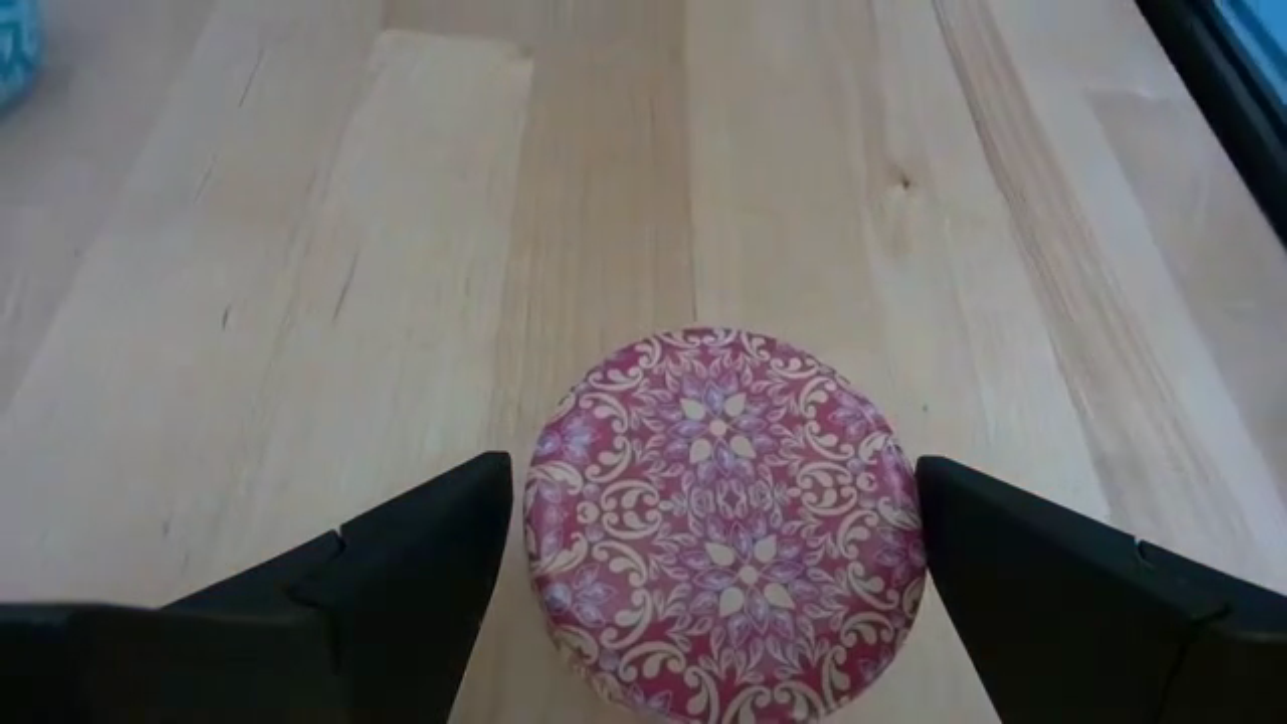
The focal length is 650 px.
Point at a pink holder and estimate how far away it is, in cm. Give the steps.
Pixel: (726, 521)
Edge pixels: (525, 525), (920, 525)
Apparent size = 920 − 525 = 395 px
Actual size ≈ 5.8 cm
Distance from the camera = focal length × actual size / apparent size = 650 × 5.8 / 395 = 9.5 cm
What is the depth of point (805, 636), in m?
0.090
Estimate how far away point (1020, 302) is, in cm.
17.5
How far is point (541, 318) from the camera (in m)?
0.154
